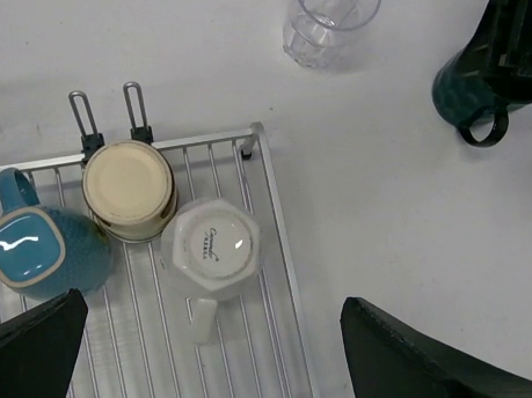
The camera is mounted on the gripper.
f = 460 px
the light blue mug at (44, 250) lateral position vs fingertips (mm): 119 to the left
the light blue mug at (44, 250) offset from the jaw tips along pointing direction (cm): 11
